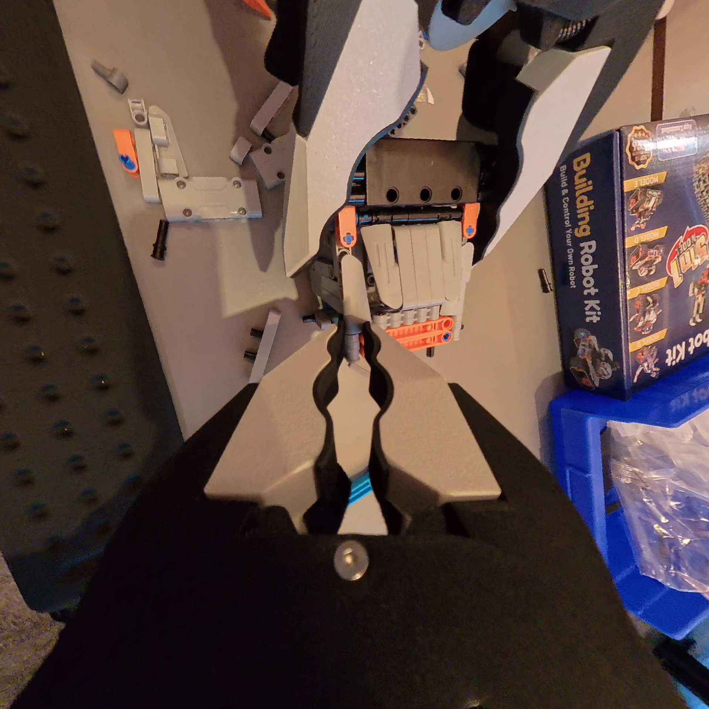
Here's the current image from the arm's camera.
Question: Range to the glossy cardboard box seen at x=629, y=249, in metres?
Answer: 0.242 metres.

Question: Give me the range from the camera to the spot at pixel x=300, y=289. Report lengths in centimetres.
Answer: 21.9 centimetres.

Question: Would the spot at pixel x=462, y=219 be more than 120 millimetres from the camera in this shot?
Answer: Yes.

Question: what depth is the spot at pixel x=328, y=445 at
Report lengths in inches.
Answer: 2.9 inches.

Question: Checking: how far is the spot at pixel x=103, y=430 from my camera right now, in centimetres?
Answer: 17.3 centimetres.

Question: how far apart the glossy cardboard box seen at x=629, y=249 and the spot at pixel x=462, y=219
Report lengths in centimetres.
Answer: 19.6 centimetres.

